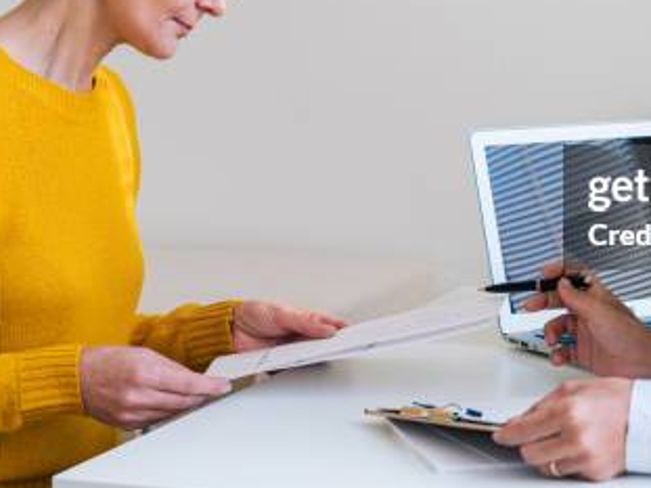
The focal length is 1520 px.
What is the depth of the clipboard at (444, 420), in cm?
131.9
